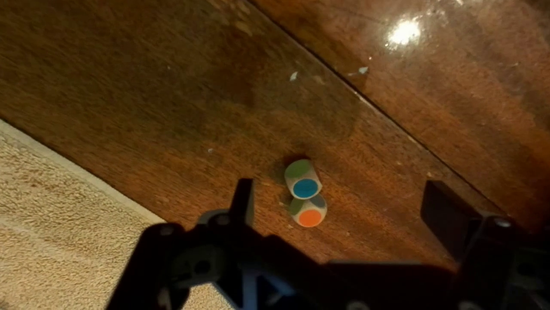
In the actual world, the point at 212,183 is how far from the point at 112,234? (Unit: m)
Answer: 0.091
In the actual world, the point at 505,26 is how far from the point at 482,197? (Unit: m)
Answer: 0.130
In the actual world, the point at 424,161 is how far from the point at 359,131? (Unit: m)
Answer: 0.055
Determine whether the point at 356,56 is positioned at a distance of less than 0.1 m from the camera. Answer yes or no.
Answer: No
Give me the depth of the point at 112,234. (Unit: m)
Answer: 0.239
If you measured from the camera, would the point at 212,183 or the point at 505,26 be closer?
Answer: point at 505,26
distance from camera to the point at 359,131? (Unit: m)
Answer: 0.205
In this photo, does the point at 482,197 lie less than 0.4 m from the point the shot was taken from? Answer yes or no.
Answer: Yes
